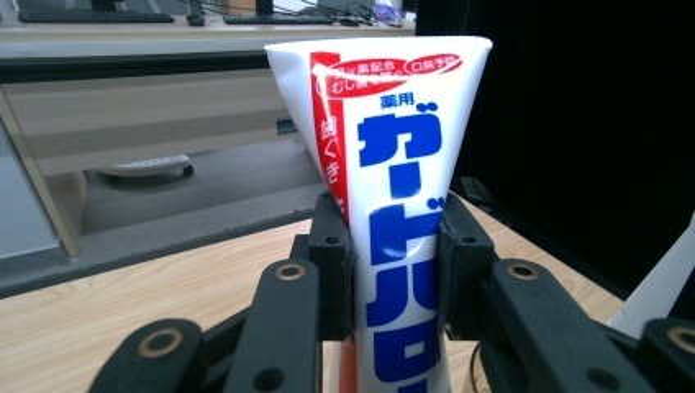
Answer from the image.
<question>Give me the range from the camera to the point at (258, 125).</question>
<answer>1.32 m.</answer>
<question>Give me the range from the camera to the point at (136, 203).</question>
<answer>1.49 m.</answer>
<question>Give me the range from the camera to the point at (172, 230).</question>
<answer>1.35 m.</answer>
